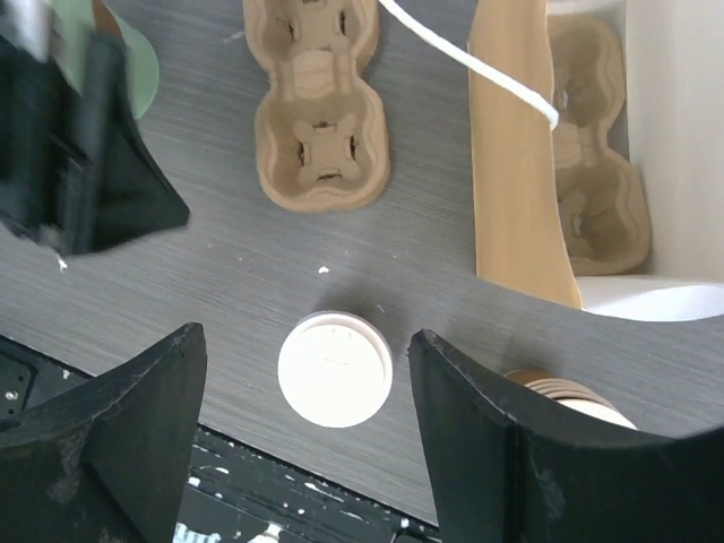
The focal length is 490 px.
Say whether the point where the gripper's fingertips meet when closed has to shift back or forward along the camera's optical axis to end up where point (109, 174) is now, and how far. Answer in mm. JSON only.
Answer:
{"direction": "forward", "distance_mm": 73}

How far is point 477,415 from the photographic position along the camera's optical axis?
0.291 feet

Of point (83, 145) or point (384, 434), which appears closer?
point (83, 145)

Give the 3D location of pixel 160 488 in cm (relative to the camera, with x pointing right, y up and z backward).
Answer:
(-4.3, -4.7, -10.1)

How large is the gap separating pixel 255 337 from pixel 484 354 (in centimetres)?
21.8

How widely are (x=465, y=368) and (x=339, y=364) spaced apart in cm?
26.7

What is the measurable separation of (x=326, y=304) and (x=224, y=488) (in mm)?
217

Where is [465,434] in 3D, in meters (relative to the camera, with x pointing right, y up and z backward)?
(0.020, -0.031, -0.096)

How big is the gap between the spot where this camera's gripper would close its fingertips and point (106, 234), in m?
0.15

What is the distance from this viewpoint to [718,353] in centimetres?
44.3

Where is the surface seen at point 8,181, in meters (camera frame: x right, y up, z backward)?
(-0.155, 0.040, -0.200)

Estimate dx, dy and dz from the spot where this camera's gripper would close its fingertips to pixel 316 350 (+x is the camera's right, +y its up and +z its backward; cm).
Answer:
(-1.8, -4.0, -22.2)

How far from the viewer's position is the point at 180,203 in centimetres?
27.9

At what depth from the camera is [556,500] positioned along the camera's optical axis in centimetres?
6.2

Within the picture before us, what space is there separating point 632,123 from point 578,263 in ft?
0.37

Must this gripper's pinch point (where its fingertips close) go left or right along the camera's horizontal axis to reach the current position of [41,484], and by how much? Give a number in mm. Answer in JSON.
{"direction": "left", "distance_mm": 22}

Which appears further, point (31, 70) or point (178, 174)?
point (178, 174)

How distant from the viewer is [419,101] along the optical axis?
454 mm

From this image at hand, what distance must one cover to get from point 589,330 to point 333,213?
253 millimetres

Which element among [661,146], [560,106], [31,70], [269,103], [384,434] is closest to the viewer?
[31,70]

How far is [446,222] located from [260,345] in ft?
0.70

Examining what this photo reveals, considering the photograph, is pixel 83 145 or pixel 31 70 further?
pixel 83 145

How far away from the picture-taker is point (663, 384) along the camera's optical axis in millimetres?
448

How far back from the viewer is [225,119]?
469mm

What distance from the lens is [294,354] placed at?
0.37 metres

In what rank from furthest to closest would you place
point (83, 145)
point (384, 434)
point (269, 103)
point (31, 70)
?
point (384, 434) > point (269, 103) > point (83, 145) > point (31, 70)

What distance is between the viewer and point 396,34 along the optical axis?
453 millimetres
